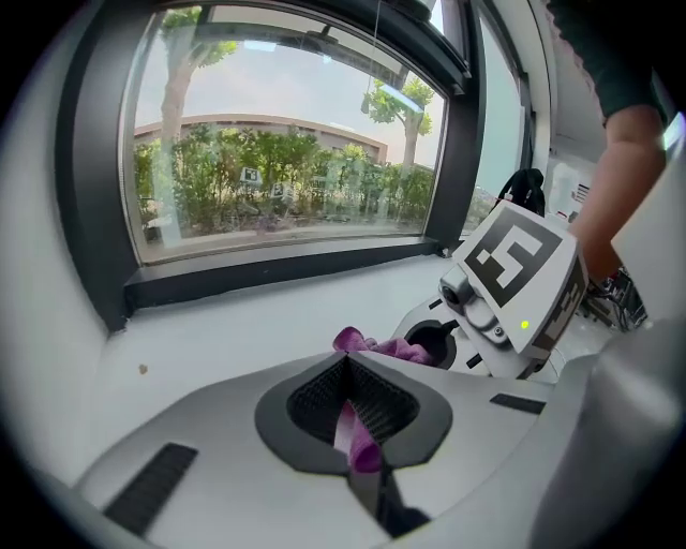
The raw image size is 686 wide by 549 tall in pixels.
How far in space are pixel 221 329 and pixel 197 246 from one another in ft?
0.666

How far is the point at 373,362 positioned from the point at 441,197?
640mm

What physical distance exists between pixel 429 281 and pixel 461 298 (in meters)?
0.323

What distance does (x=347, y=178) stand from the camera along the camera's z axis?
377 millimetres

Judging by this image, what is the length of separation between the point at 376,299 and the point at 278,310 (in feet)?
0.595

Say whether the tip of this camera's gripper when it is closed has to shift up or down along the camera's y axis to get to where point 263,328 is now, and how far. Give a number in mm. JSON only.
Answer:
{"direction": "down", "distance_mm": 26}

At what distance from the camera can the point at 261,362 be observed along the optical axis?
6.63 inches

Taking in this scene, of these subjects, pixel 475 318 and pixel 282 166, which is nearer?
pixel 475 318

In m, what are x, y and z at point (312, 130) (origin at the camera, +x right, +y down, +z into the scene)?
(-0.068, -0.312, 0.282)

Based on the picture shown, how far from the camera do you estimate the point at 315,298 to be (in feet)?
0.939

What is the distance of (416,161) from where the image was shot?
449mm

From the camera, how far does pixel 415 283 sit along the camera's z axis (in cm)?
37.9

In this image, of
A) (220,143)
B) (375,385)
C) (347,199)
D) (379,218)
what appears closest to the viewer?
(375,385)

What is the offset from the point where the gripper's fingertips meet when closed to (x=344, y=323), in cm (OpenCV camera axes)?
(-0.7, 2.5, 13.6)

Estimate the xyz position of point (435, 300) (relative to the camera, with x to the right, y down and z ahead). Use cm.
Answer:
(9.2, 2.8, 14.9)

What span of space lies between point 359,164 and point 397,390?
1.499 feet

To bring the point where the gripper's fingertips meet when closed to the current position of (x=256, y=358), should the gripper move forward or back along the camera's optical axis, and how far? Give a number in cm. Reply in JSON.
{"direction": "forward", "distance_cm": 6.2}

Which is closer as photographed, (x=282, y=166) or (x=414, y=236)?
(x=282, y=166)

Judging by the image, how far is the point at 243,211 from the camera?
0.969 ft

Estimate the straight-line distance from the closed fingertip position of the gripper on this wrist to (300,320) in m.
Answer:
0.150

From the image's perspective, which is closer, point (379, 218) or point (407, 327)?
point (407, 327)

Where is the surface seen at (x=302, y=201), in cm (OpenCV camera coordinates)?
(-9.5, -16.8, 35.0)

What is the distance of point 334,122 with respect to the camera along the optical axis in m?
0.293

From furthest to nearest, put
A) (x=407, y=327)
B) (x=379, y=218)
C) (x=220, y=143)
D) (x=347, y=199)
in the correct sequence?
(x=379, y=218), (x=347, y=199), (x=220, y=143), (x=407, y=327)

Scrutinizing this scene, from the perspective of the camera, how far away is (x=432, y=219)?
0.563 m

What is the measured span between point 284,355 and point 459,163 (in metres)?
0.714

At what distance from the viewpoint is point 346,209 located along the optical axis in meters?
0.416
